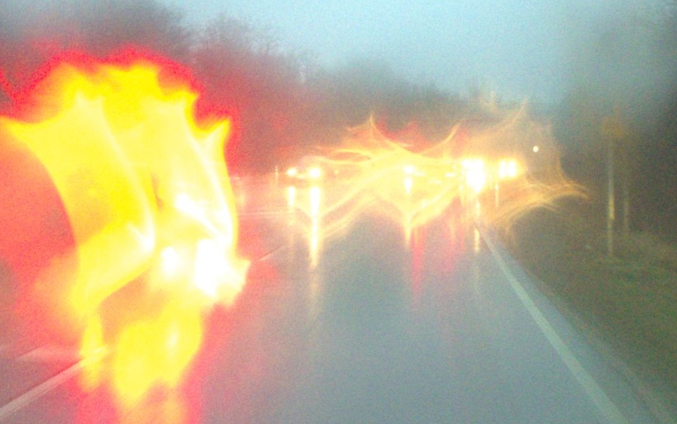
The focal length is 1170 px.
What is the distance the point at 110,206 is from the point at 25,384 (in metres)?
10.1

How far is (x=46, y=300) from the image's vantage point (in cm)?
1762

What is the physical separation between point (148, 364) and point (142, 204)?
2255 millimetres

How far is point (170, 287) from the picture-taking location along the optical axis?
58.3 ft

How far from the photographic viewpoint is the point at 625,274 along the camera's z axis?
1571cm

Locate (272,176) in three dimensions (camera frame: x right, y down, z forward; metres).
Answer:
(-3.91, -2.04, 69.99)

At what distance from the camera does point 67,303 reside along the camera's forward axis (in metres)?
17.9

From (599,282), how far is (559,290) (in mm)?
883

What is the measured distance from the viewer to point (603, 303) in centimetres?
1335

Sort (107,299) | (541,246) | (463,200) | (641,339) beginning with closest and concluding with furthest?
1. (641,339)
2. (107,299)
3. (541,246)
4. (463,200)

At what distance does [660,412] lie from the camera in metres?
7.52

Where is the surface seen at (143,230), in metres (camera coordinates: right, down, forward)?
(-2.90, 0.26, 17.71)

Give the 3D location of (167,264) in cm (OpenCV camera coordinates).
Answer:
(-254, 74, 1772)

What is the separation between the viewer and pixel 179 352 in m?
17.8

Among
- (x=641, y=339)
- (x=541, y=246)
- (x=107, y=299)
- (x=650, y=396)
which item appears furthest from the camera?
(x=541, y=246)

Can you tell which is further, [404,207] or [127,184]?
[404,207]

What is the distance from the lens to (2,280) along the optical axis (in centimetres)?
3325

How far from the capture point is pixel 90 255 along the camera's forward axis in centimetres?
1779

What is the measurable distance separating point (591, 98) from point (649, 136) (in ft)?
3.63

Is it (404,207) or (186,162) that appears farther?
(404,207)

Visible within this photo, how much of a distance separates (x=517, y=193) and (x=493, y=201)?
37.5 inches

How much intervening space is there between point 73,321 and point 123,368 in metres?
0.99

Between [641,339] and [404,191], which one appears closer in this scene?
[641,339]
